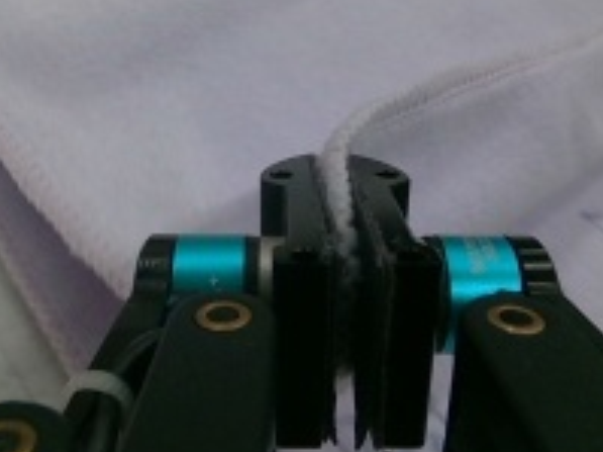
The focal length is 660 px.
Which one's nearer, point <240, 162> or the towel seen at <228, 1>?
point <240, 162>
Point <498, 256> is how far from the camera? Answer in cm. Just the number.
8.4
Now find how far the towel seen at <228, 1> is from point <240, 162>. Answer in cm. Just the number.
5.9
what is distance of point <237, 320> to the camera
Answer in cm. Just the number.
7.3
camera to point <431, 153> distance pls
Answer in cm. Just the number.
17.6
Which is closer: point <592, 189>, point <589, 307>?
point <589, 307>
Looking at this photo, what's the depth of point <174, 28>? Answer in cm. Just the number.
17.5
